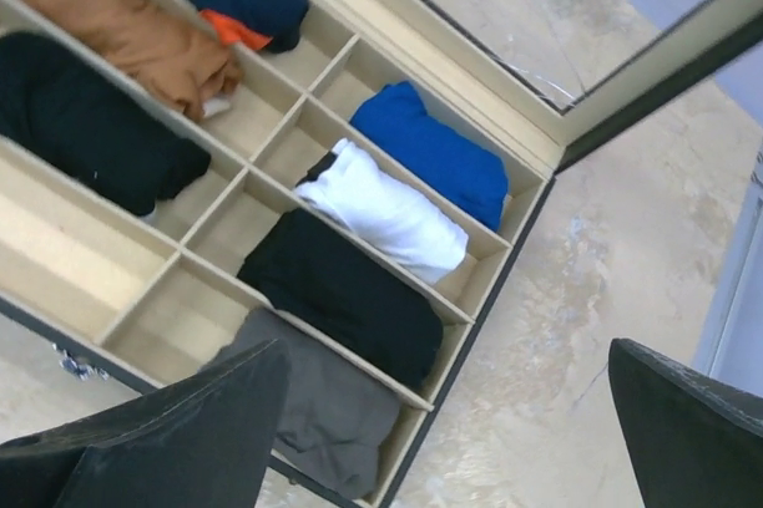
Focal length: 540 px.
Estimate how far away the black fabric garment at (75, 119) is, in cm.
27.8
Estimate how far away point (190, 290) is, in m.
0.32
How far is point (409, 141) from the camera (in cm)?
34.8
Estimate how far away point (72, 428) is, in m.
0.08
